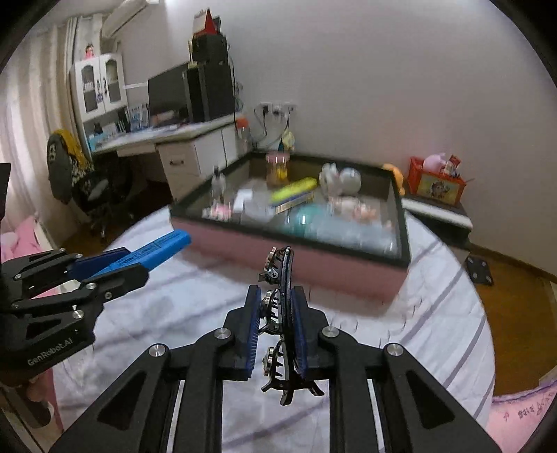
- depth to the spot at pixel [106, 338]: 16.0 centimeters.
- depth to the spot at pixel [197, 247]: 26.0 centimeters.
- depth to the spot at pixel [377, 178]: 32.9 centimeters.
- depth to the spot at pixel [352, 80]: 88.5 centimeters.
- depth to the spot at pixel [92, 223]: 149.9 centimeters.
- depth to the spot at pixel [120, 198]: 148.5 centimeters.
